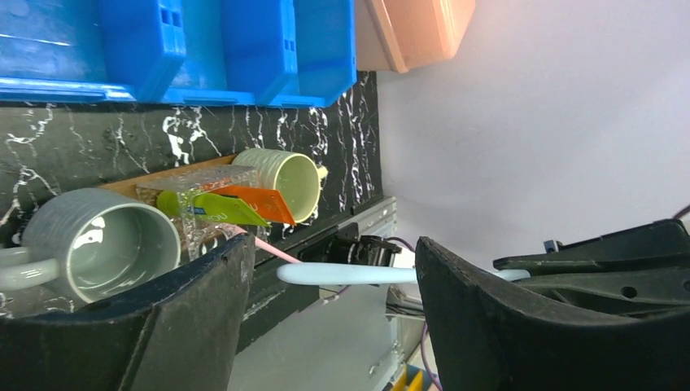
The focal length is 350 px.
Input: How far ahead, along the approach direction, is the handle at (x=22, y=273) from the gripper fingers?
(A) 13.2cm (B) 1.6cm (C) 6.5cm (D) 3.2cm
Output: (D) 3.2cm
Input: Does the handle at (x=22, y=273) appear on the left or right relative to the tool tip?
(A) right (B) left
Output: (B) left
